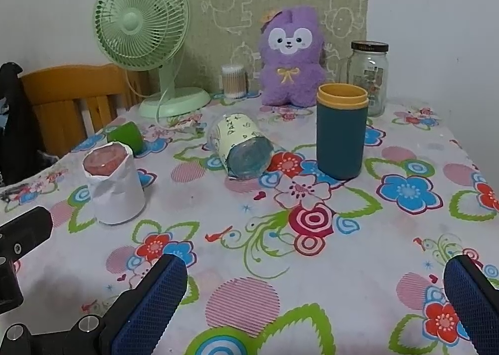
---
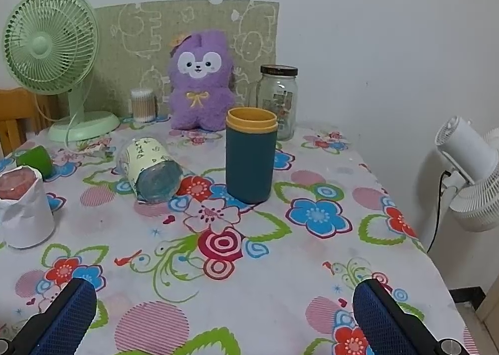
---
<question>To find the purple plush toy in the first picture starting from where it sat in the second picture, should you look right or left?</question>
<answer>right</answer>
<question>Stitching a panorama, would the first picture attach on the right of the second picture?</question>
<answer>no</answer>
